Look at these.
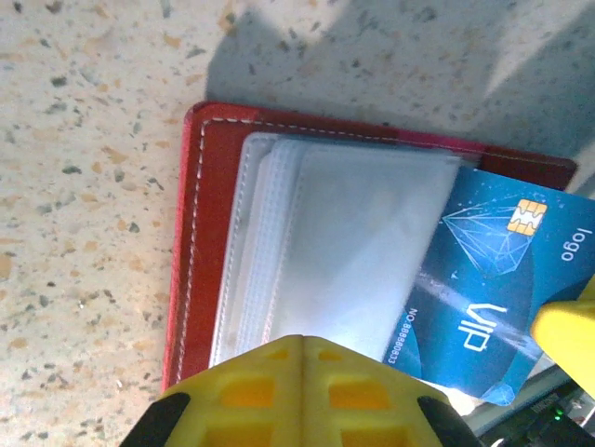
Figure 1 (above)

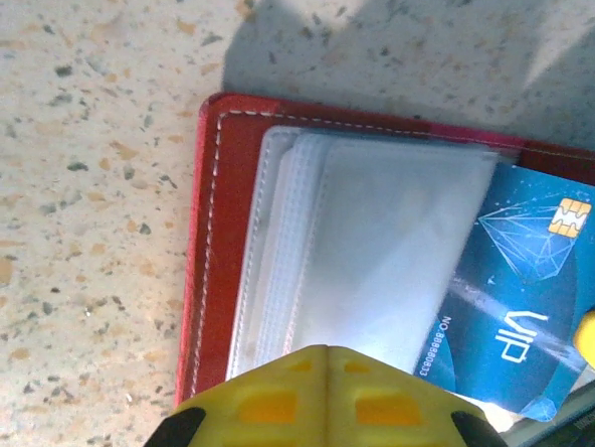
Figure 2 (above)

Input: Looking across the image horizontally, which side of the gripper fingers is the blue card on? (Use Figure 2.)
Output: right
